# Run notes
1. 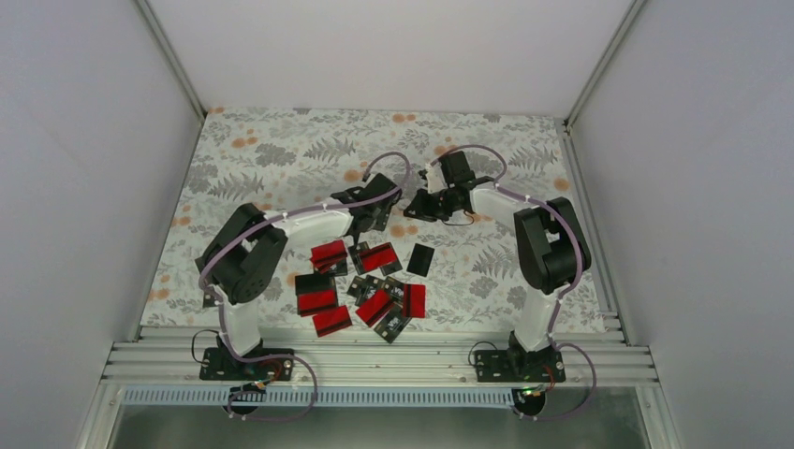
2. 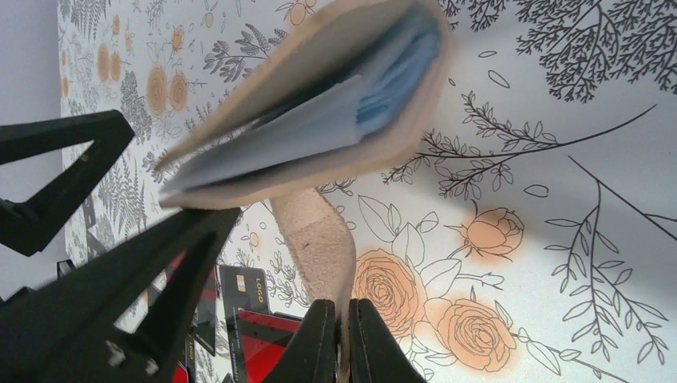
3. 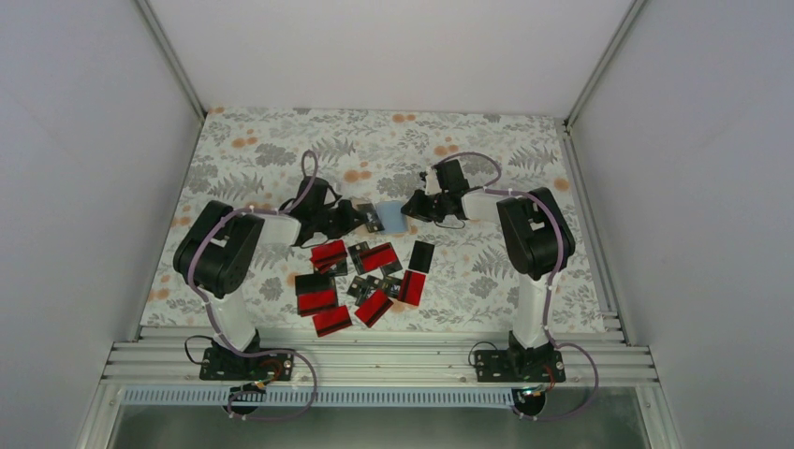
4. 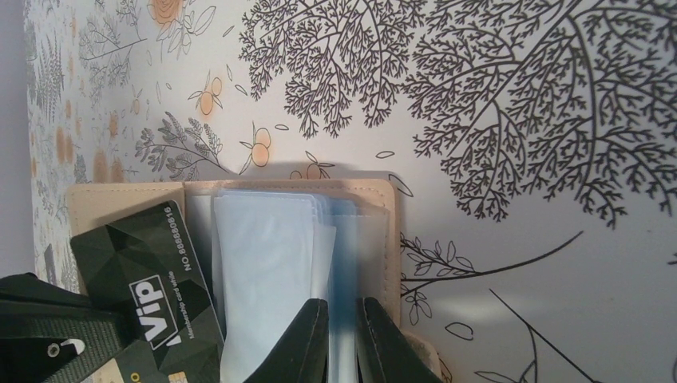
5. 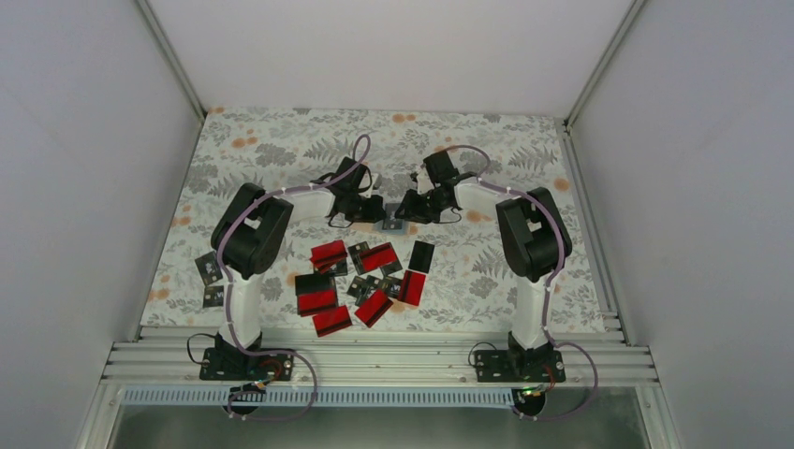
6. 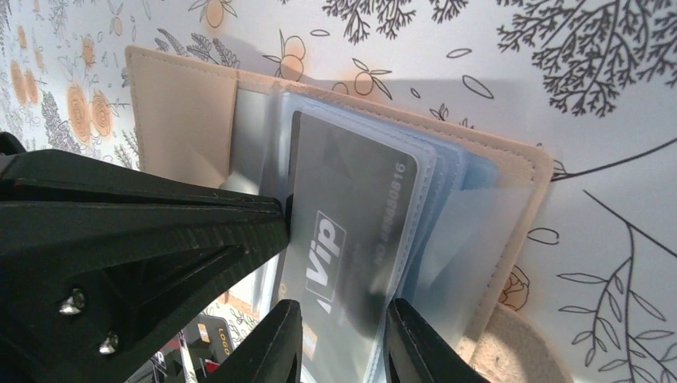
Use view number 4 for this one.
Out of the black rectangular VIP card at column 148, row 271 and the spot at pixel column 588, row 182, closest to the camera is the spot at pixel column 588, row 182.
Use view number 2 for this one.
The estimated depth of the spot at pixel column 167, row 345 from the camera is 123 mm.
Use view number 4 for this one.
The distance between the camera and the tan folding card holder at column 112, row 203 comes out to 152 mm.
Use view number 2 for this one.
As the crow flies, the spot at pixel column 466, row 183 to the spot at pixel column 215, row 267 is 192 mm.
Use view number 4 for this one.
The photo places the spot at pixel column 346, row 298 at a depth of 97 mm.
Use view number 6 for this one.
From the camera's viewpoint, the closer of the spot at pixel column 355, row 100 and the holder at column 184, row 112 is the spot at pixel column 355, row 100.
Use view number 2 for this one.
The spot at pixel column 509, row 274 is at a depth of 117 mm.
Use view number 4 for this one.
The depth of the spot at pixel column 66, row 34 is 320 mm.
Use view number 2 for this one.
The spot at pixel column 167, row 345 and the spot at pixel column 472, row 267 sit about 114 mm from each other.
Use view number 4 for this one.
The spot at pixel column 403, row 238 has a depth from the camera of 92 mm.
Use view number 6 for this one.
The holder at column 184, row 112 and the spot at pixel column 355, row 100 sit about 82 mm from each other.
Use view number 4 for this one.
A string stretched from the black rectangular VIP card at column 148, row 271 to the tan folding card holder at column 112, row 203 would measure 36 mm.
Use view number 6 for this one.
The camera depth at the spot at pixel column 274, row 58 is 121 mm.
